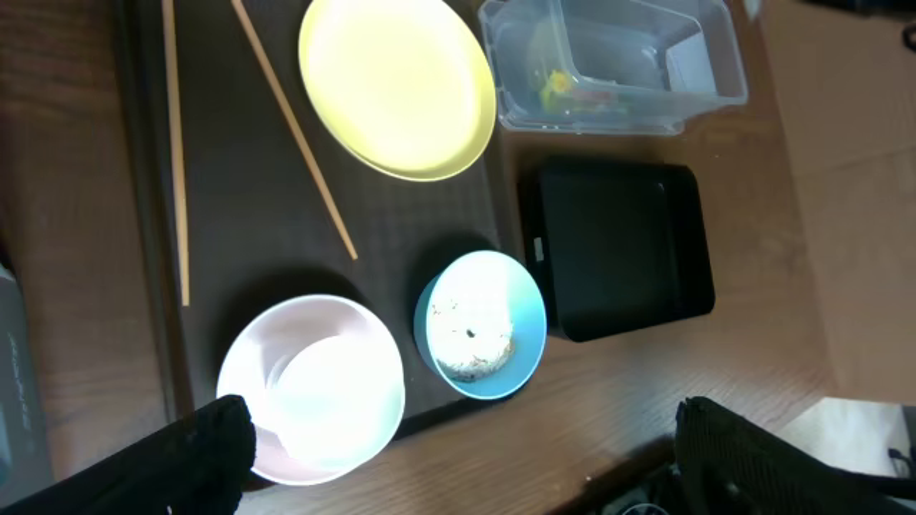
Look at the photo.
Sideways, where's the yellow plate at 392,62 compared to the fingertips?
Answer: left by 2.4 in
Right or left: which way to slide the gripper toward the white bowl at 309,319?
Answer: left
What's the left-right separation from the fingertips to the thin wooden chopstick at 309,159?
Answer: left by 4.7 in
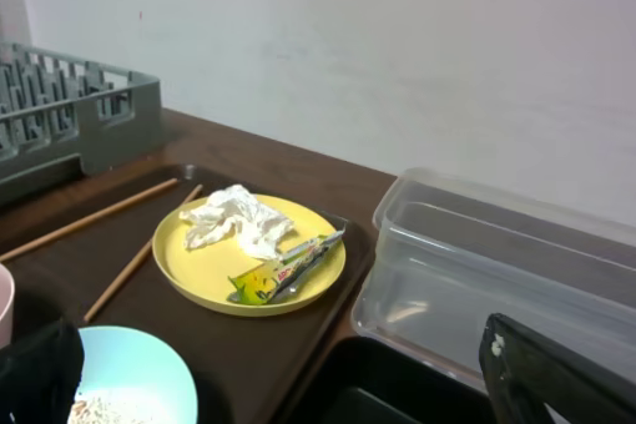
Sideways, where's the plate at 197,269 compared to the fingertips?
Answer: left by 2.8 in
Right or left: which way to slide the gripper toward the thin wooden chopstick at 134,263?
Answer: left
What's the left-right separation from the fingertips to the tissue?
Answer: left by 1.7 in
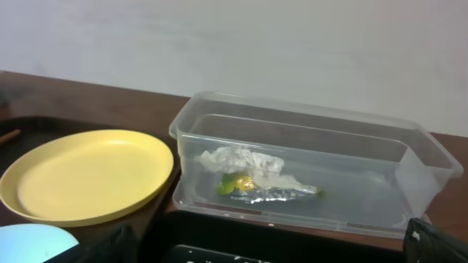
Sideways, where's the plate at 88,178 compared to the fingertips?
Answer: left by 9.0 in
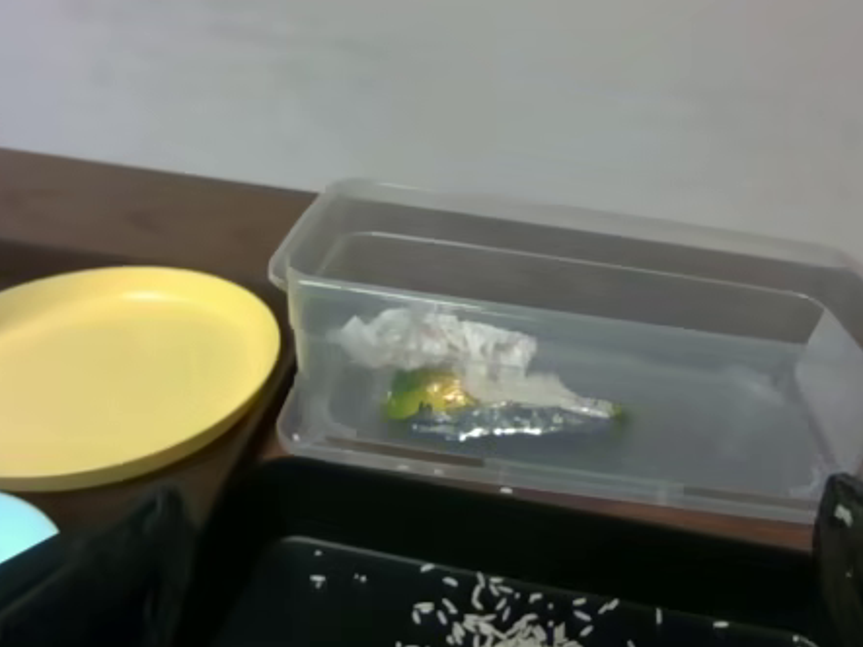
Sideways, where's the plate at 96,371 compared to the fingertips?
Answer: left by 8.8 in
